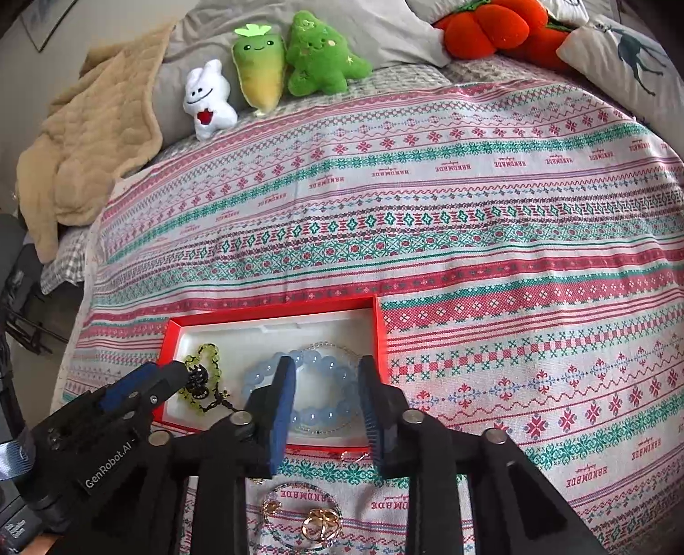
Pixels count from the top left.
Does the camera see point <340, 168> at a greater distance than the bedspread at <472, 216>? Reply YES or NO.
YES
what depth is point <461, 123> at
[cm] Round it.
30 cm
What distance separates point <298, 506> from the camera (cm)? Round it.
16 cm
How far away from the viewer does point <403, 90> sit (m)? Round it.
0.36 m
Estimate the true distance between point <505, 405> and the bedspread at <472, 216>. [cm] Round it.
18 cm
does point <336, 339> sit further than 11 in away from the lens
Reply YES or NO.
NO
